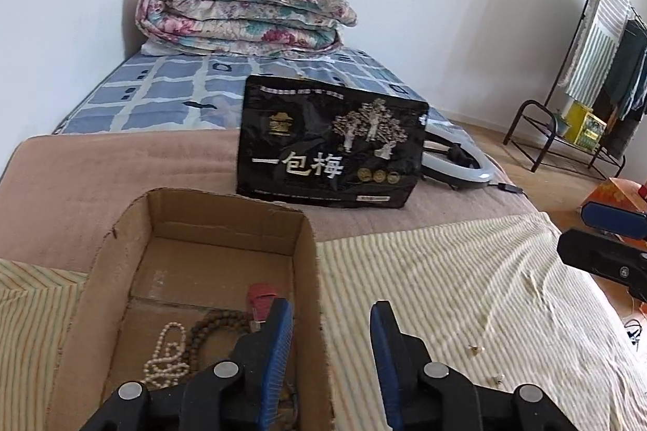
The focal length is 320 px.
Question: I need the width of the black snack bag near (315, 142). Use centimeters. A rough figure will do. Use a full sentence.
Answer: The width of the black snack bag near (315, 142) is 15 cm.

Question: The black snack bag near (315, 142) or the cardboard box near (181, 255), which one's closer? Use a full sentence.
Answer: Comparing the cardboard box near (181, 255) with the black snack bag near (315, 142), the nearer to the camera is the cardboard box.

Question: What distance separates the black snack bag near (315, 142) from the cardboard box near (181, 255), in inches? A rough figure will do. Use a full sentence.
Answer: The distance from the black snack bag near (315, 142) to the cardboard box near (181, 255) is 8 in.

